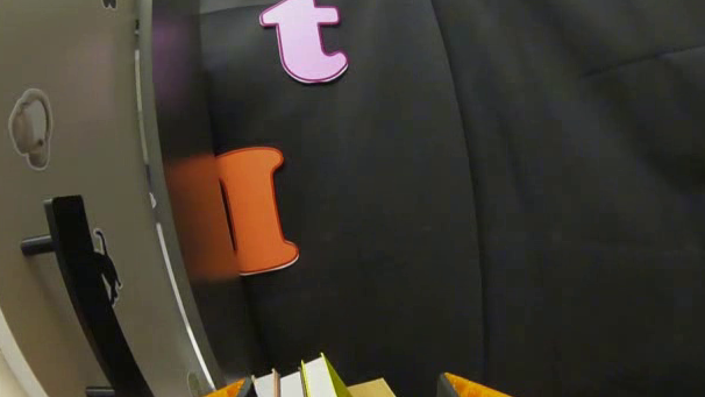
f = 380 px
Depth-wise, of the point at (429, 312) and the point at (139, 11), the nearer is the point at (139, 11).
Relative to the camera, the point at (526, 29) sits at a depth of 31 centimetres.
Between the point at (383, 370) and the point at (130, 115), the greater distance from the camera belongs to the point at (383, 370).
